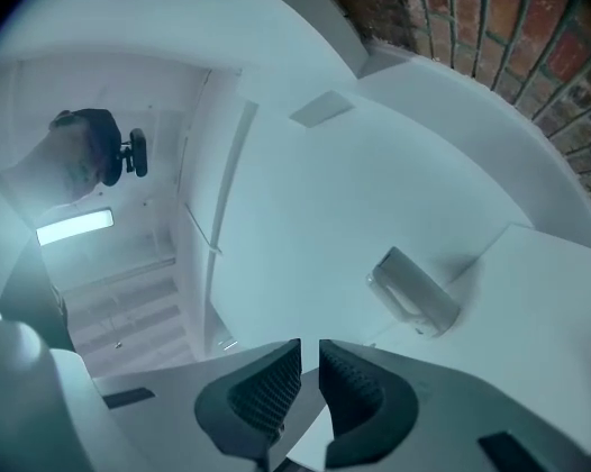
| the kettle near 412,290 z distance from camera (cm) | 33 |
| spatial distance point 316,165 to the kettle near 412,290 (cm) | 63 |
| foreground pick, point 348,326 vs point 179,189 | point 348,326 |
